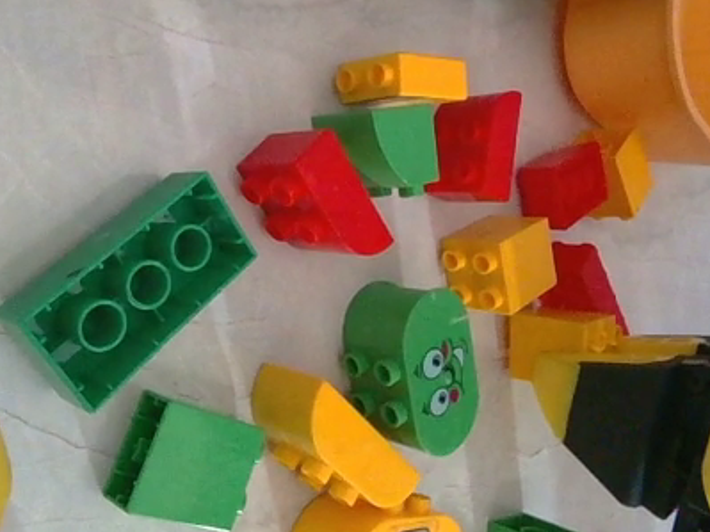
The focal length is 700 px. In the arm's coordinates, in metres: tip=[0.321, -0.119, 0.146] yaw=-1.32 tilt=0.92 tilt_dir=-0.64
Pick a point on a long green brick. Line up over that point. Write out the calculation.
Long green brick: at (129, 306)
Going straight down, the gripper lands at: (29, 353)
Gap right in the picture ≈ 0.026 m
Gap up in the picture ≈ 0.009 m
Picture right, in the arm's axes = (cos(yaw), sin(yaw)) = (cos(-1.32), sin(-1.32)) = (0.248, -0.969)
Picture up, in the arm's axes = (-sin(yaw), cos(yaw)) = (0.969, 0.248)
Move = gap right × picture right + gap up × picture up = 0.026 × (0.248, -0.969) + 0.009 × (0.969, 0.248) = (0.015, -0.023) m
Target = tip + move = (0.321, -0.119) + (0.015, -0.023) = (0.336, -0.142) m
Length of the move = √(0.015² + (-0.023)²) = 0.027 m
Lined up before the move (within 0.02 m)? 0.027 ≥ 0.02, so no
